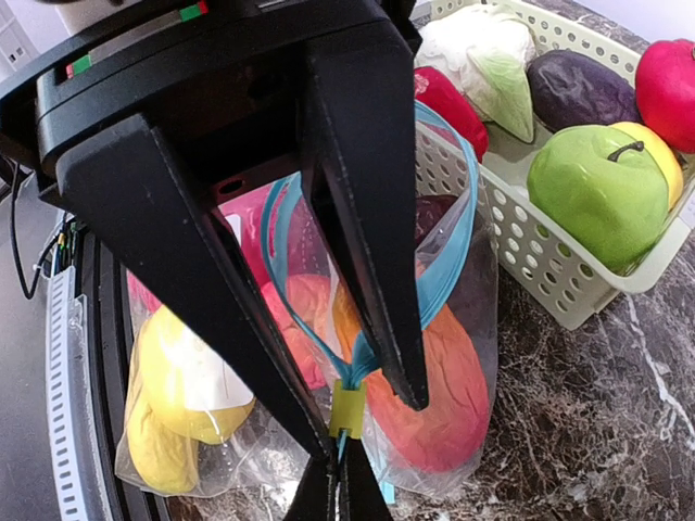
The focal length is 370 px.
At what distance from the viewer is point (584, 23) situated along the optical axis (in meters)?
0.36

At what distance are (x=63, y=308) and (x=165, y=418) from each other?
0.826 ft

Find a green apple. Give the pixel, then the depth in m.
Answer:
(592, 190), 0.133 m

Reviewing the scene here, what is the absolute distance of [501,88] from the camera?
0.794 ft

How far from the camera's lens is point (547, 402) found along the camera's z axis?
0.605 ft

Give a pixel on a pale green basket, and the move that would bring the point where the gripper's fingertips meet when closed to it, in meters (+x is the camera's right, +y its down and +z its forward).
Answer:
(543, 262), offset (0.110, -0.052, 0.085)

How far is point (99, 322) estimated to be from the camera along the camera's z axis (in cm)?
30.5

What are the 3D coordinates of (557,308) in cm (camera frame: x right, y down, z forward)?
(13.2, 2.8, 19.5)

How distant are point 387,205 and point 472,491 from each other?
188mm

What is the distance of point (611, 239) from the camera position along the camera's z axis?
133 millimetres

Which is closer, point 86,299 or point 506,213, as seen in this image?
point 506,213

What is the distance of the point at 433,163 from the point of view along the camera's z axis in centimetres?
22.2

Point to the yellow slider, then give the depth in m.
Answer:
(348,410), 0.085 m

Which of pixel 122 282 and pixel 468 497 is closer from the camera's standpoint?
pixel 468 497

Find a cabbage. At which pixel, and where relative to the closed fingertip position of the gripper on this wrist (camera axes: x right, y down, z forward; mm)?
[478,55], offset (109, -211, 150)

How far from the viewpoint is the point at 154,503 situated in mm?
205

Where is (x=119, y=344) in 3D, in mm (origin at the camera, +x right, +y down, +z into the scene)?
(-188, 72, 280)

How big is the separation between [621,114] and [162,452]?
0.38 metres

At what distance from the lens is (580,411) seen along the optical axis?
0.17 metres

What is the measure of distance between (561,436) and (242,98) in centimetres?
22.6

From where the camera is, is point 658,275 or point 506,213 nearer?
point 658,275
